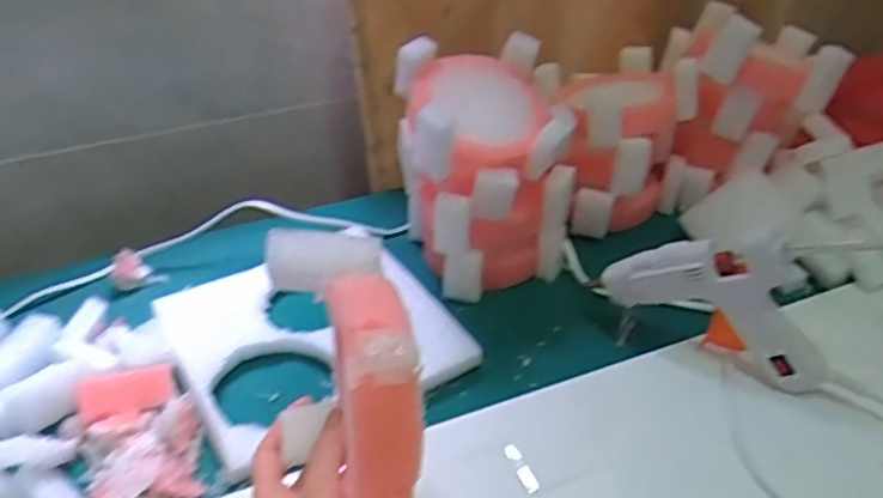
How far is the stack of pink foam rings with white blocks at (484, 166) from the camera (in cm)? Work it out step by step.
Edge pixels: (426, 35), (447, 298)
Actual size ~ 19.8 cm
Size in pixels = sqrt((447 - 426)**2 + (298 - 35)**2) = 264 px
Focal length ~ 720 px
Depth = focal length * actual size / size in pixels = 720 * 19.8 / 264 = 54.0 cm
